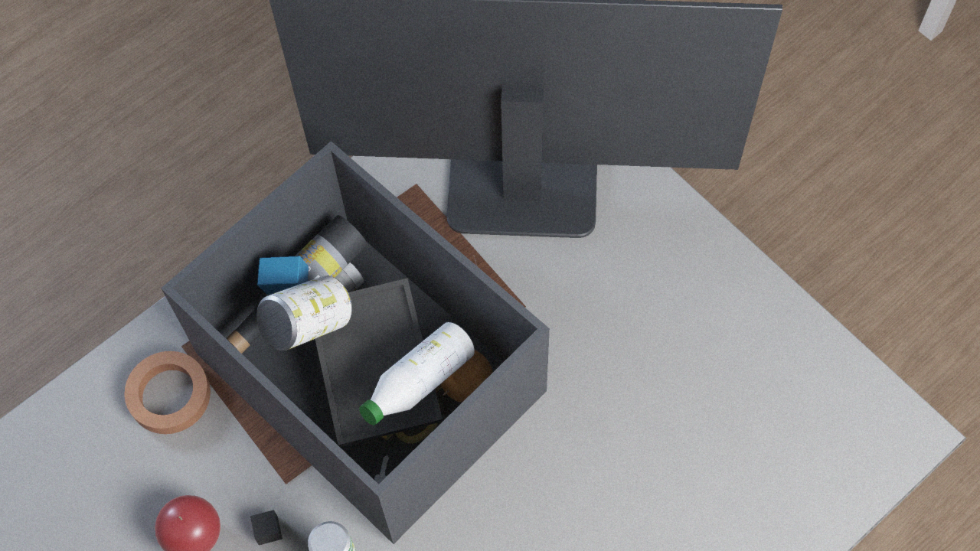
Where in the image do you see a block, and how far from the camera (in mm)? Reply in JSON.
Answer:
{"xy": [281, 273], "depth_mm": 1888}

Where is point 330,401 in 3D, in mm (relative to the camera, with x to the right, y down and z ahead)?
(-212, 167, 1872)

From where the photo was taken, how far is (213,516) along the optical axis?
1.844 m

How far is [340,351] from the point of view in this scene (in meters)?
1.906

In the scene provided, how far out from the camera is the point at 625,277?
2.045 meters

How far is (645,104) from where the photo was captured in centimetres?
188.4

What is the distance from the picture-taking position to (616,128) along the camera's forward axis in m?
1.944

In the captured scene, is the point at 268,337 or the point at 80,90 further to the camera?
the point at 80,90

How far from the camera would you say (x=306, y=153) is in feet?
9.329

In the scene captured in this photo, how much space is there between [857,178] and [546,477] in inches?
46.71

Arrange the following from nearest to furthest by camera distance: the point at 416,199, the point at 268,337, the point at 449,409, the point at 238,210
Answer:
the point at 268,337, the point at 449,409, the point at 416,199, the point at 238,210

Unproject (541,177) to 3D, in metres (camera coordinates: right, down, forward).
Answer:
(0.077, -0.147, 2.106)

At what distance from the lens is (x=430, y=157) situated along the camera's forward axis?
204.1cm

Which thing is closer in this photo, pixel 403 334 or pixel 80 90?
pixel 403 334

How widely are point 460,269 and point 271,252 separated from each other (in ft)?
0.952

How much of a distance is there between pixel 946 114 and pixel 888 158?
0.164m

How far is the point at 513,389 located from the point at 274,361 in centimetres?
37.4

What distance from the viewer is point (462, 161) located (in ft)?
6.955
